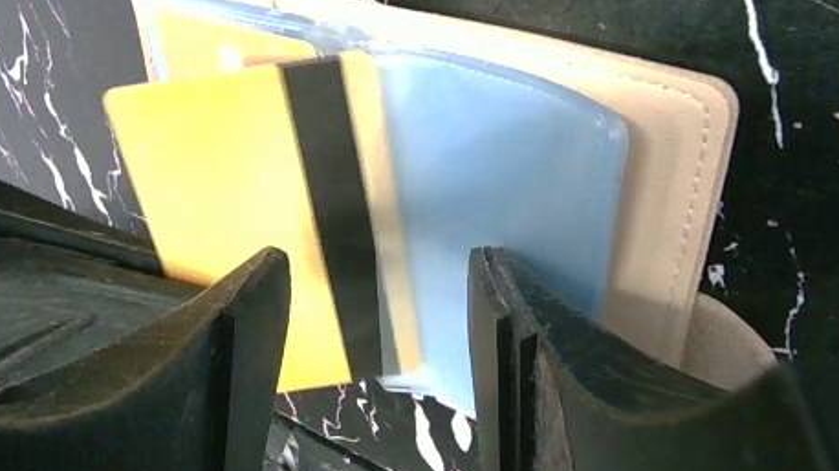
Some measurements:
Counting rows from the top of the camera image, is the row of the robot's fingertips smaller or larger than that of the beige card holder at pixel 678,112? larger
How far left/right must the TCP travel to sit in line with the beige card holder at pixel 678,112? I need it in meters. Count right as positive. 0.049
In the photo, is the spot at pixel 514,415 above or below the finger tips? below
